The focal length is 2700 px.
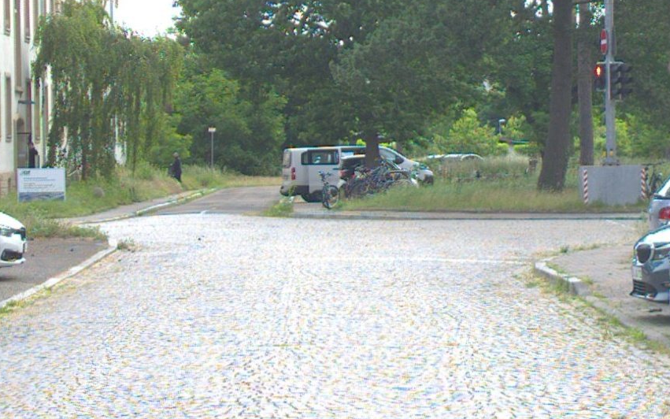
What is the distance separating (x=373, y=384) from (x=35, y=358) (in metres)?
4.20

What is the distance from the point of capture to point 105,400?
16.7 metres

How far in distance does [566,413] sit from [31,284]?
59.3ft

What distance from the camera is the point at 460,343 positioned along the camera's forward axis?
2122 centimetres

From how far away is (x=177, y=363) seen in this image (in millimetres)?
19356

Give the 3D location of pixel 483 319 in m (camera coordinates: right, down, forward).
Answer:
(1.35, 0.99, 24.61)

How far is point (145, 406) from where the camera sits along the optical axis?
53.1 feet

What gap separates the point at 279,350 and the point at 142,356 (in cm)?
108

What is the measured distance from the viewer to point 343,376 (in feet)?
59.5

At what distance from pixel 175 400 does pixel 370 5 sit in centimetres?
6386

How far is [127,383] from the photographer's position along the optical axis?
705 inches

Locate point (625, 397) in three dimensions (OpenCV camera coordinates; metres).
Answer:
(1.81, 1.16, 16.83)

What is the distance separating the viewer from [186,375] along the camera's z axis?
18418 millimetres

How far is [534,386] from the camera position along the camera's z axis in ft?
57.8

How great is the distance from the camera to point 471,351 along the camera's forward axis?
20321 millimetres

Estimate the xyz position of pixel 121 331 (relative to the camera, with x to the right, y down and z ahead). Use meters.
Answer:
(-1.85, 1.05, 23.38)

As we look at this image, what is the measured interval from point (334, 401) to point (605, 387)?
2246 mm

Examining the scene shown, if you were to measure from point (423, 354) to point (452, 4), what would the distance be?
49344 mm
